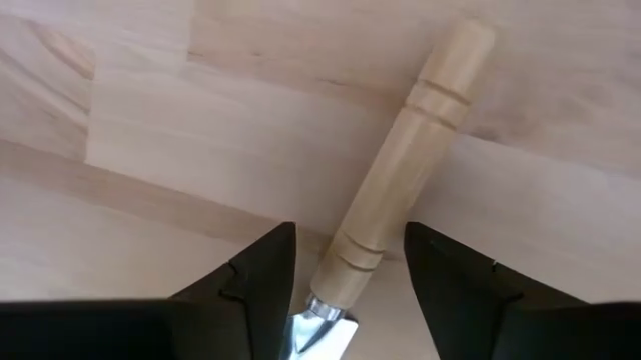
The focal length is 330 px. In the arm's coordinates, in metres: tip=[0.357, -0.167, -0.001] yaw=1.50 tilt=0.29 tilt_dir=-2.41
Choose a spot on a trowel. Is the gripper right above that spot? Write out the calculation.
Trowel: at (401, 174)
Spot straight below the gripper: (353, 239)
Gap right in the image: about 0.014 m
Gap up in the image: about 0.023 m
Image right, in the arm's axes = (cos(yaw), sin(yaw)) = (cos(1.50), sin(1.50)) = (0.071, 0.997)
Image up, in the arm's axes = (-sin(yaw), cos(yaw)) = (-0.997, 0.071)
Move = gap right * image right + gap up * image up = 0.014 * (0.071, 0.997) + 0.023 * (-0.997, 0.071) = (-0.022, 0.016) m
Target = tip + move = (0.357, -0.167) + (-0.022, 0.016) = (0.335, -0.151) m
Distance to move = sqrt((-0.022)^2 + 0.016^2) = 0.027 m
Lined up (within 0.02 m)? 0.027 >= 0.02, so no
